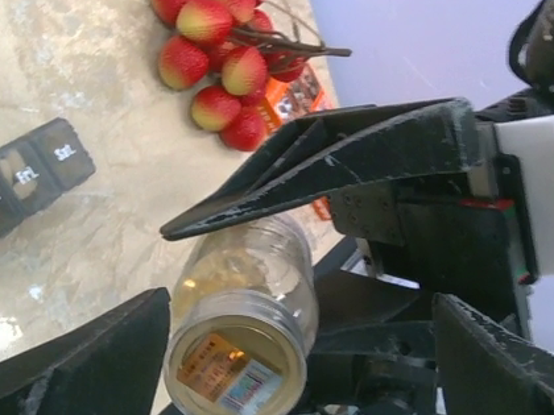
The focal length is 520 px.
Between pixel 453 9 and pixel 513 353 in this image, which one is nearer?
pixel 513 353

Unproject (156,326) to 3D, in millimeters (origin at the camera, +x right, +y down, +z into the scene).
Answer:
(-31, 31, 136)

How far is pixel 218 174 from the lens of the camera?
462 mm

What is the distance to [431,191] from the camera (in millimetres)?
196

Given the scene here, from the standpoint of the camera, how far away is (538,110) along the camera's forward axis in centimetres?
21.1

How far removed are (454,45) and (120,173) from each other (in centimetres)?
43.9

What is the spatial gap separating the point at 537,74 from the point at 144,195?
0.928 ft

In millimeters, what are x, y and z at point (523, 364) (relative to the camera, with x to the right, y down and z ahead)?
(44, 28, 87)

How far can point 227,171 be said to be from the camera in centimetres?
47.2

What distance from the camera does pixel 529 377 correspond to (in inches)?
3.20

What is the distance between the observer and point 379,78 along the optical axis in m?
0.676

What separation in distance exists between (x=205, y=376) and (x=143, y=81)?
12.26 inches

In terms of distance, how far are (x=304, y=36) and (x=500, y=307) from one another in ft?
1.644

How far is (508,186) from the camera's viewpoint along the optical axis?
0.171 metres

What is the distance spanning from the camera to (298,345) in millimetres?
145

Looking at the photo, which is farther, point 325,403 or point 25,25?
point 325,403

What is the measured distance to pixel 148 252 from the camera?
1.284 ft

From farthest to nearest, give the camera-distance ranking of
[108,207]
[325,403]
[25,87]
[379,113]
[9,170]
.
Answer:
[325,403] → [108,207] → [25,87] → [9,170] → [379,113]

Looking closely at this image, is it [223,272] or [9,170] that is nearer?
[223,272]

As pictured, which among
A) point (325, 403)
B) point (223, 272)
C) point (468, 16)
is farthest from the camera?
point (468, 16)

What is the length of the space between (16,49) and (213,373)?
0.275 metres

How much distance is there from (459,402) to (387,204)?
109 mm

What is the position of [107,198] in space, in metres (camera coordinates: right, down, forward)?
(-0.117, -0.006, 0.369)
